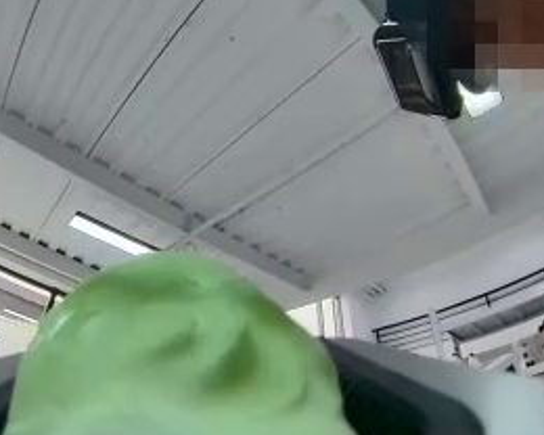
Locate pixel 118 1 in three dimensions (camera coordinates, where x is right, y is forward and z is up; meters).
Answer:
(-0.717, 1.231, 1.086)

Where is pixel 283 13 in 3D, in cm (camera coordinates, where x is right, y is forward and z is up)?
(9.6, 140.7, 100.1)

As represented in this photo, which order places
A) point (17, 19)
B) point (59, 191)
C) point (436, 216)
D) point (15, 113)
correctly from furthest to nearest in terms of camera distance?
point (436, 216)
point (59, 191)
point (15, 113)
point (17, 19)

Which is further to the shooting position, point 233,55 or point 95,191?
point 95,191

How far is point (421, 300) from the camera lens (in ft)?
25.299

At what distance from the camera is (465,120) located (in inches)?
79.76

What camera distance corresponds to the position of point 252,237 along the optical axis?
9.926 ft

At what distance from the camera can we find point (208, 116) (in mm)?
1877

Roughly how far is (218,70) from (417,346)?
8.274m

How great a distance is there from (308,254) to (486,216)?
171.0 cm

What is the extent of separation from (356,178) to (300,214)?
0.583 m

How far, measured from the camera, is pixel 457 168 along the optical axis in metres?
2.173

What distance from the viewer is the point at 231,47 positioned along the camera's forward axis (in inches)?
59.98

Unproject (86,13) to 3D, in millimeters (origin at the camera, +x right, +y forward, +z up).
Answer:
(-911, 1247, 1065)

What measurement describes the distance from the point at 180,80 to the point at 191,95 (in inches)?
4.43

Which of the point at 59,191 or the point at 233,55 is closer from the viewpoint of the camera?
the point at 233,55

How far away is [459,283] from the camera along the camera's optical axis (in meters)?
7.078

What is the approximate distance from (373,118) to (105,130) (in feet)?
5.785

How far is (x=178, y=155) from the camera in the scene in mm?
2126

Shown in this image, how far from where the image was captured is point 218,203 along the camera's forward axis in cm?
258.7

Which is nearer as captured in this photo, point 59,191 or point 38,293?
point 59,191

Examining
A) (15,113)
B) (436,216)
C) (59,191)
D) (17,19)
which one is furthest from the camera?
(436,216)

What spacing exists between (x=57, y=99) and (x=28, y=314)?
287.8cm
